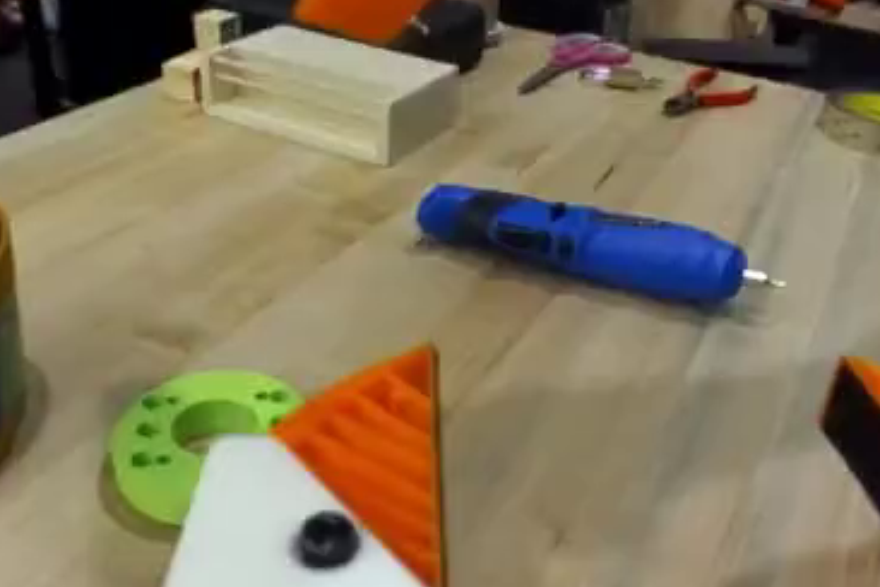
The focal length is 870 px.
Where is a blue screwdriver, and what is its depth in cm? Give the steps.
Pixel: (657, 258)
Edges: (420, 213), (781, 281)
Apparent size = sqrt((781 - 420)^2 + (281 - 213)^2) = 367 px
Real size: about 23.7 cm
Depth = focal length * real size / apparent size = 870 * 23.7 / 367 = 56.2 cm
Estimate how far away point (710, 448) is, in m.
0.427
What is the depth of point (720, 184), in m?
0.693
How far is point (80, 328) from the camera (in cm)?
47.6
